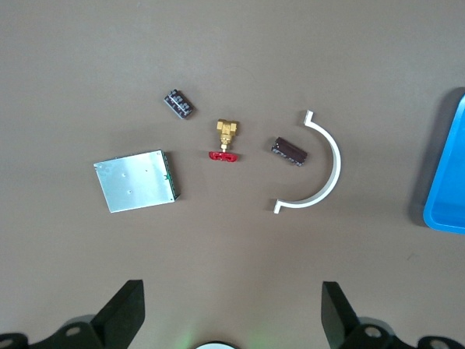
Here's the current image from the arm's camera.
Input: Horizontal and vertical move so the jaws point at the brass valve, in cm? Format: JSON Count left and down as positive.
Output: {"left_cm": 3.3, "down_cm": -12.8}
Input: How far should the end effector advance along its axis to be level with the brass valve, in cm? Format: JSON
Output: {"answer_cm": 38.5}
